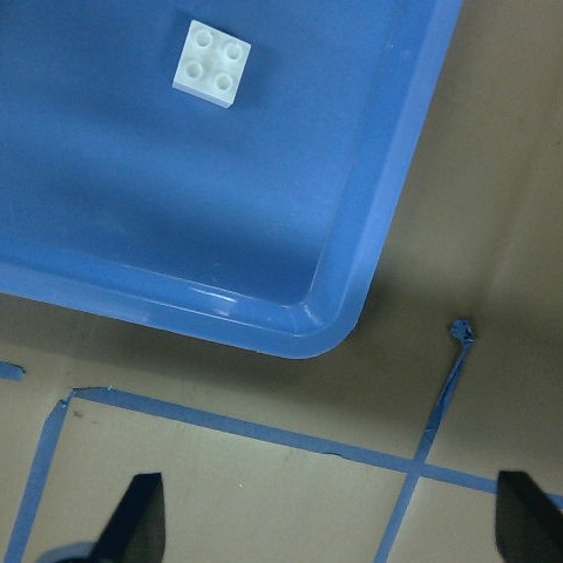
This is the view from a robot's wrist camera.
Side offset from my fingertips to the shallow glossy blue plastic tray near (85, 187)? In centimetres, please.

12 cm to the left, approximately.

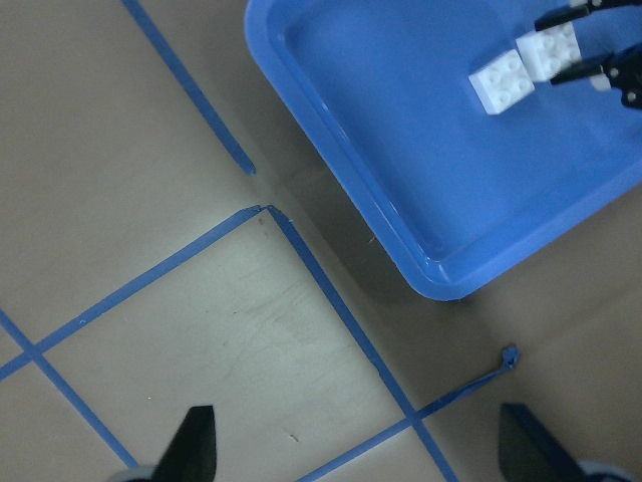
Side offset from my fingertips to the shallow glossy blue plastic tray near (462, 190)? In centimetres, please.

10 cm to the right, approximately.

